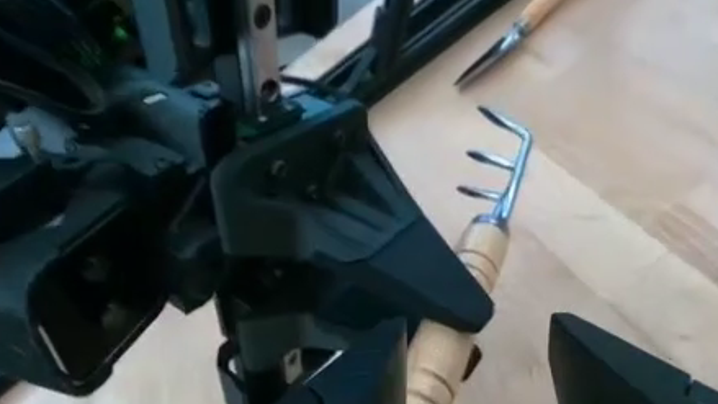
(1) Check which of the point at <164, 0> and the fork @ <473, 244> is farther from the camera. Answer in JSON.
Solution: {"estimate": "fork @ <473, 244>"}
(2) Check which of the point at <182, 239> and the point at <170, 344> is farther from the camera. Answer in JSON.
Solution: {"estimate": "point at <170, 344>"}
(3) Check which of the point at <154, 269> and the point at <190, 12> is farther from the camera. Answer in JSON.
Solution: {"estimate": "point at <154, 269>"}
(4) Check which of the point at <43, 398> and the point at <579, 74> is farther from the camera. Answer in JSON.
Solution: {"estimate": "point at <43, 398>"}
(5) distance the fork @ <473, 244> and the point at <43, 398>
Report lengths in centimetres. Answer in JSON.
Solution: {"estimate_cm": 48.4}
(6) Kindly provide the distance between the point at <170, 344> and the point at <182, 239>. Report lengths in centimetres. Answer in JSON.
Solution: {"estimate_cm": 32.0}
